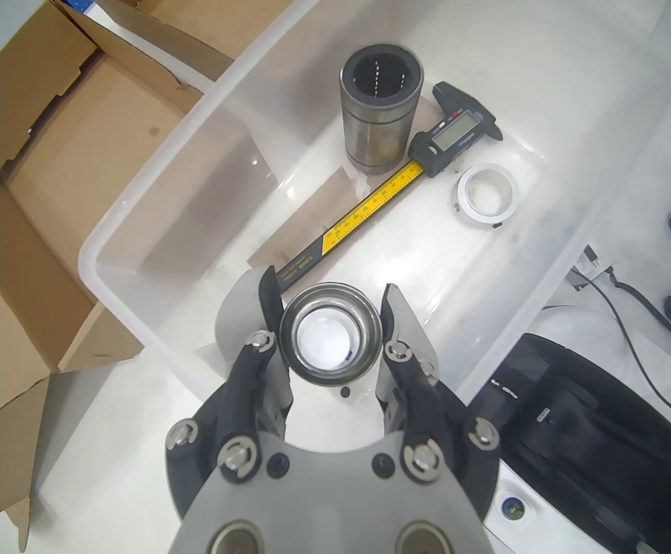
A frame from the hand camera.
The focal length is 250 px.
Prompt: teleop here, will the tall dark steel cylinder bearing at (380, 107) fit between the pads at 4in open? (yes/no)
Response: yes

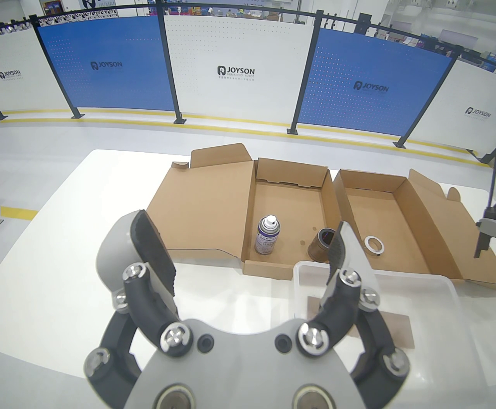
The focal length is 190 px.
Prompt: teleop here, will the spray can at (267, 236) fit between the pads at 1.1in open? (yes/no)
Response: no

